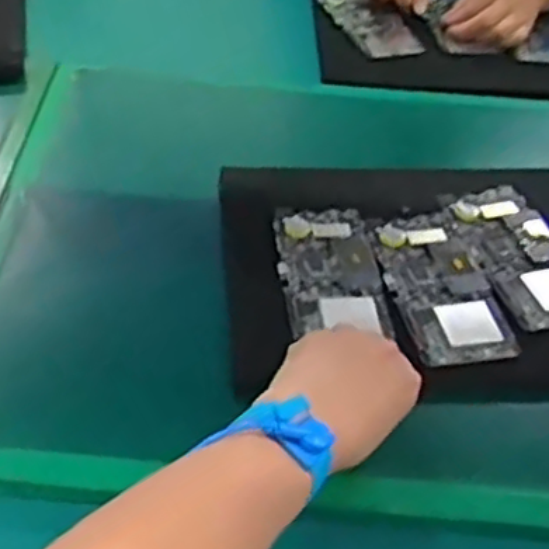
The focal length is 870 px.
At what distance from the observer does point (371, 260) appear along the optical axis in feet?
2.143

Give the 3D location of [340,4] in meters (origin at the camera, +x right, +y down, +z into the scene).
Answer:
(0.071, -0.293, 0.980)

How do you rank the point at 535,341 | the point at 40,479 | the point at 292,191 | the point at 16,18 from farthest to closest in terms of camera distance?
the point at 16,18
the point at 292,191
the point at 535,341
the point at 40,479

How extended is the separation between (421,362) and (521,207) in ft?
0.563

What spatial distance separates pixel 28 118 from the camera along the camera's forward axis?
79.7 cm

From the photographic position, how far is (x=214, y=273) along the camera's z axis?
65.9cm

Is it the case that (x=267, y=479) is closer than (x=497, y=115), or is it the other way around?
(x=267, y=479)

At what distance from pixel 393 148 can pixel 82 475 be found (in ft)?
1.939

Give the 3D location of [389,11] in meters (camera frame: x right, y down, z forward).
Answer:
(0.122, -0.278, 0.958)

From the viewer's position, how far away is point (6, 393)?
1.838ft

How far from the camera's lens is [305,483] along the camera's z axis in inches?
16.65

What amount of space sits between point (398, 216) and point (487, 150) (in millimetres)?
211

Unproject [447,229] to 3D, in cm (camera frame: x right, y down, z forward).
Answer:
(13.4, -3.4, 68.8)

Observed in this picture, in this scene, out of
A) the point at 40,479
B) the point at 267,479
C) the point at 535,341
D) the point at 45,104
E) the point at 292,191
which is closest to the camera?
the point at 267,479

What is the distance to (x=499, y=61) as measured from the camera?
2.965ft

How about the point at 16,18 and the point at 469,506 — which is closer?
the point at 469,506

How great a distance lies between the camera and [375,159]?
3.374 ft

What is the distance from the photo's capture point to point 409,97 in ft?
2.967

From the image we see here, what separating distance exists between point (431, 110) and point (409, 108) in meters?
0.030

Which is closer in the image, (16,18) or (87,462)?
(87,462)

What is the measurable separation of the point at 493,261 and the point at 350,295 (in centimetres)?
11.5

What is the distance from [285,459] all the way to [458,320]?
0.745ft

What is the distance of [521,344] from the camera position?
609 mm
